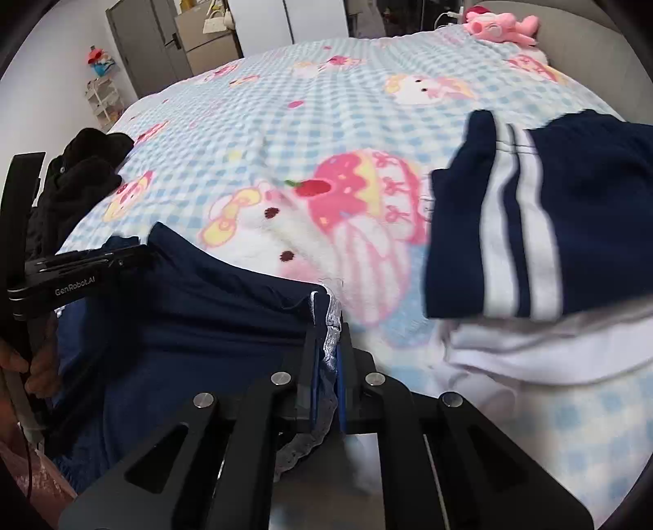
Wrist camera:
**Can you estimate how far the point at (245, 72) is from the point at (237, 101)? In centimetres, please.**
The distance is about 43.3 centimetres.

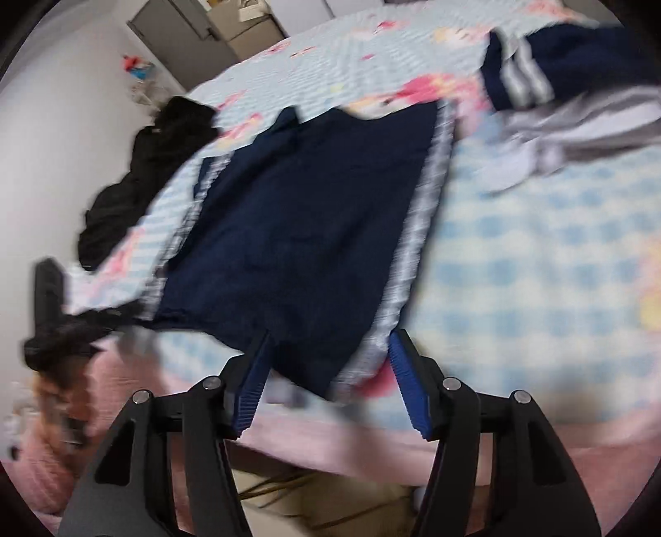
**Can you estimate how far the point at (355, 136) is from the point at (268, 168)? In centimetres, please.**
The distance is about 8.6 centimetres.

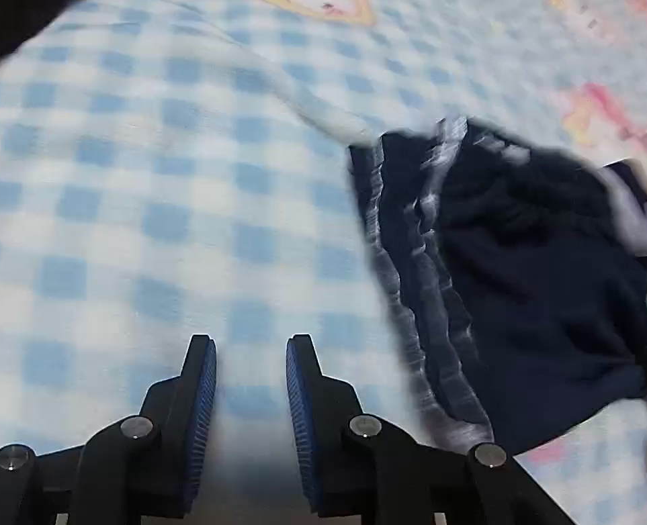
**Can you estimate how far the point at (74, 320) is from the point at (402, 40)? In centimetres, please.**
The distance is about 25.1 centimetres.

